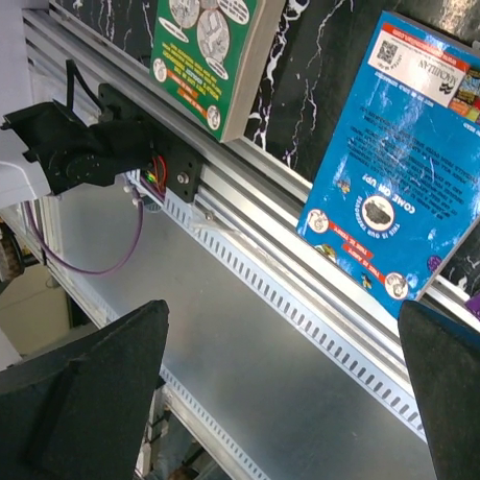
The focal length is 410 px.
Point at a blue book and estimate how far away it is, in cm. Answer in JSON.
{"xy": [441, 122], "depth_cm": 27.2}
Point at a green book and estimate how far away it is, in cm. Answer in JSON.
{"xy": [212, 44], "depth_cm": 36.8}
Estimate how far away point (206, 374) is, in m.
0.667
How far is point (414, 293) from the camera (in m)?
0.328
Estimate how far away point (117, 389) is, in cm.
10.5
